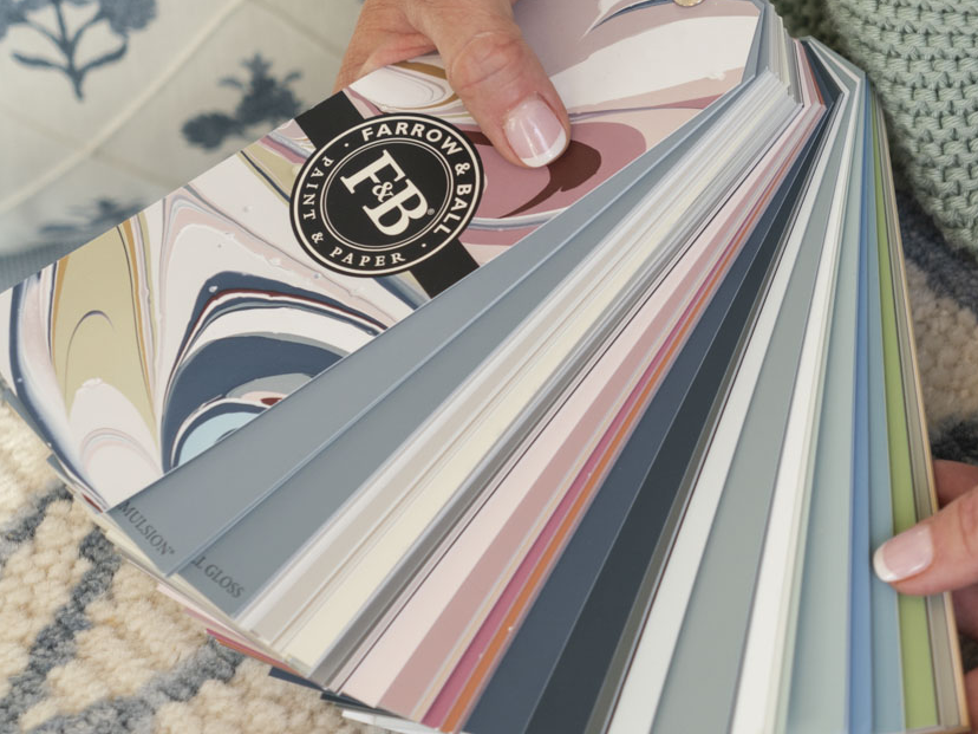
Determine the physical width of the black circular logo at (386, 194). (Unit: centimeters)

My estimate is 6 cm.

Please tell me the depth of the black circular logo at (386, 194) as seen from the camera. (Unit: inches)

I'd say 26 in.

